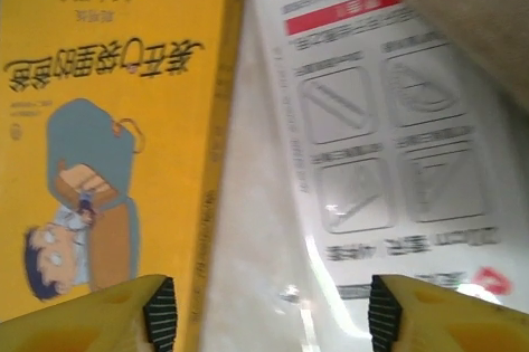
Rotate the picture 90 degrees clockwise. Does the white plastic packet at [381, 138] end up above or below the yellow picture book?
Below
For an observer opposite the camera and looking at it, does the white plastic packet at [381, 138] appear to the right of the yellow picture book?
No
